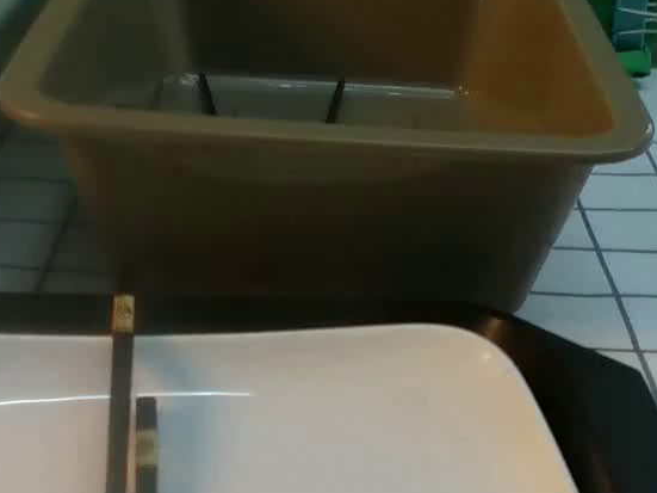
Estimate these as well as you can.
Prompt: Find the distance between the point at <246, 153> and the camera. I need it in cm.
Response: 37.0

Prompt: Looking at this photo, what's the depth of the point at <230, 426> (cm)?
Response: 34.8

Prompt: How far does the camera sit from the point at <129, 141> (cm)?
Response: 36.6

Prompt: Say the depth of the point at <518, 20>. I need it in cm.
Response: 56.3

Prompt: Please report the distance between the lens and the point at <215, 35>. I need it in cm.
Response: 62.7

